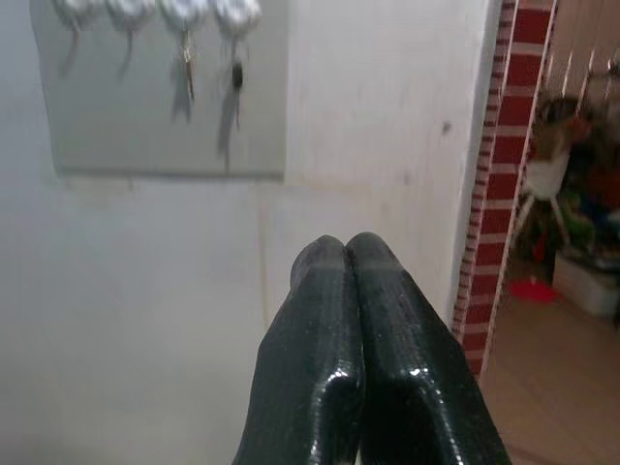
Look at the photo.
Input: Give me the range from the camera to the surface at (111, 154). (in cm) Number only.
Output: 49.5
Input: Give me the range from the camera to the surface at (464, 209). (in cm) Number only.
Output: 56.2
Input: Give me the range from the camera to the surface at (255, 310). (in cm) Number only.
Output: 58.0
